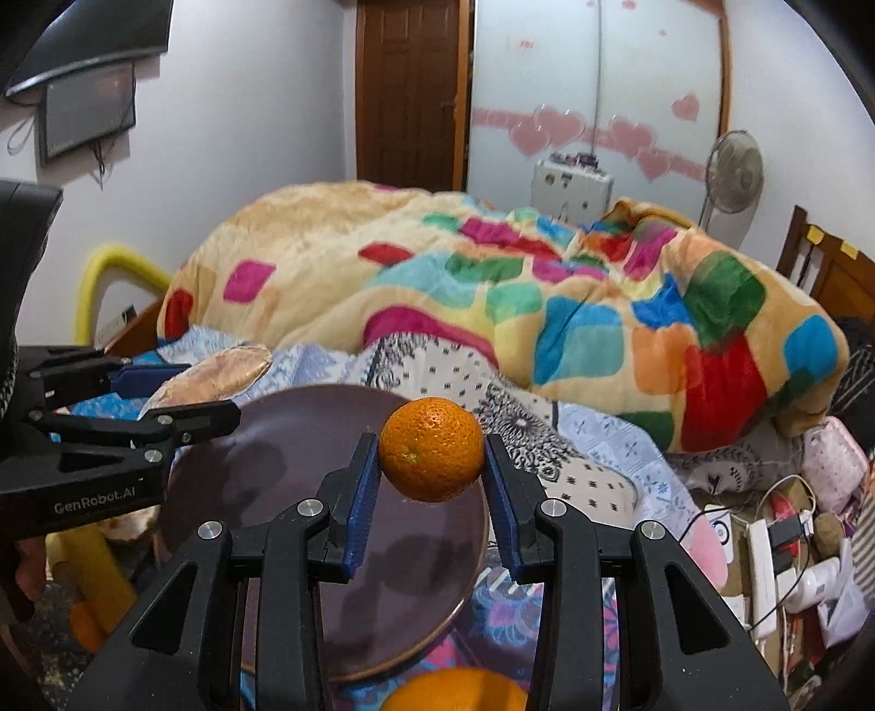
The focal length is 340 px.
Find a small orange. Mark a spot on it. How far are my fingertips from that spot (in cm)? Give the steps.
Where the fingertips would meet: at (430, 456), depth: about 12.9 cm
Small orange: at (430, 440), depth: about 10.1 cm
Ahead = object depth - fingertip depth = 10.1 - 12.9 = -2.8 cm
Right of the fingertips: about 0.0 cm
Down from the fingertips: about -1.3 cm
Straight-line distance = sqrt(ahead^2 + right^2 + down^2) = sqrt((-2.8)^2 + 0.0^2 + (-1.3)^2) = 3.1 cm
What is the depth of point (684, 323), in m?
0.383
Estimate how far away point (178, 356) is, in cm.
35.5
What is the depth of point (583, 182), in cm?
121.2
